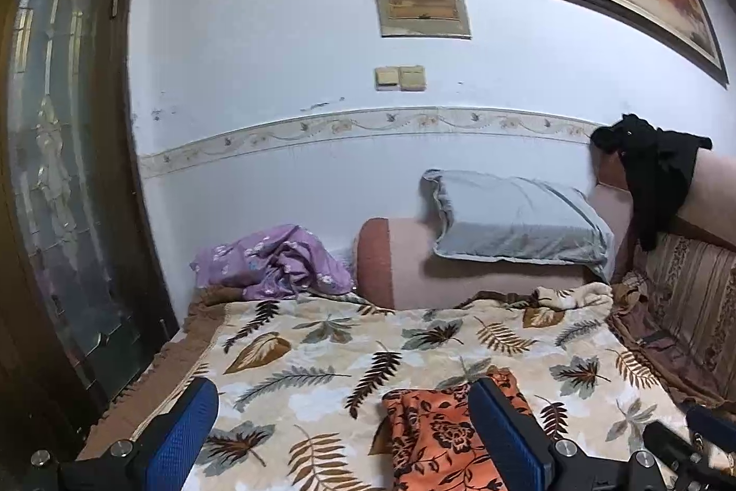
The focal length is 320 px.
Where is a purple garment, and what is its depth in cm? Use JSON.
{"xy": [279, 262], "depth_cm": 89.1}
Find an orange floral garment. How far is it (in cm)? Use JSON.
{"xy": [445, 471], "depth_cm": 36.9}
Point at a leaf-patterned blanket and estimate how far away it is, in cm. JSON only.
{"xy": [288, 485], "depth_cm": 42.1}
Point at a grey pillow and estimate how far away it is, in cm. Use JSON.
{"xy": [492, 217], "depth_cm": 77.9}
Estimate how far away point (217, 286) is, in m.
0.92
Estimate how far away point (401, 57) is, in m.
0.89
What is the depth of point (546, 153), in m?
0.95
